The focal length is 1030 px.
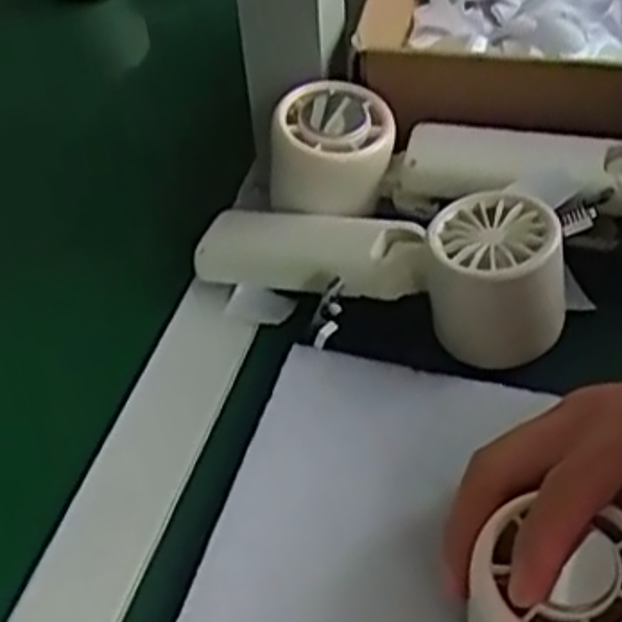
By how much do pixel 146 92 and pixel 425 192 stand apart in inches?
12.98

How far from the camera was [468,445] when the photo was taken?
1.318ft

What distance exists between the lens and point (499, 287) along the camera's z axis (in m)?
0.402

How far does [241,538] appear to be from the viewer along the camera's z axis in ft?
1.253

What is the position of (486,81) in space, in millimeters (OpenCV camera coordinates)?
(80, -103, 475)

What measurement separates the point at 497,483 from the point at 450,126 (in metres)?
0.202

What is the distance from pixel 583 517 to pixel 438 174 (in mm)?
208

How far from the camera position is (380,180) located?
18.95 inches

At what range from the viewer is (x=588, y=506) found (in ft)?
1.018

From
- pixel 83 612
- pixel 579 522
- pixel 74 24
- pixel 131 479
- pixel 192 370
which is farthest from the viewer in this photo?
pixel 74 24

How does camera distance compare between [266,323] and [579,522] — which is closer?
[579,522]

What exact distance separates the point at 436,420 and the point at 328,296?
6.9 centimetres

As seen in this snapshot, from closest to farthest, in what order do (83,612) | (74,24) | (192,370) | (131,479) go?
(83,612) < (131,479) < (192,370) < (74,24)

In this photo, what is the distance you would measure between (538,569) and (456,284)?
0.143 m

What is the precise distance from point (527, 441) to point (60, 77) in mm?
465

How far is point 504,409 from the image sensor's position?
1.346 feet

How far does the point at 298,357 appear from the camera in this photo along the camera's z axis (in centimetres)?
43.5

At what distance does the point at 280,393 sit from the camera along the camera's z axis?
424 millimetres

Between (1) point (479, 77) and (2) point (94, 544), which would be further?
(1) point (479, 77)

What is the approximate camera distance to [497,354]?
425mm

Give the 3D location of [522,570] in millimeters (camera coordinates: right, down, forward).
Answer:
(63, 77, 301)

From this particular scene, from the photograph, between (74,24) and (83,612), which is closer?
(83,612)

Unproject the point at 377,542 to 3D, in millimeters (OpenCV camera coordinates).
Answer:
(25, 87, 379)
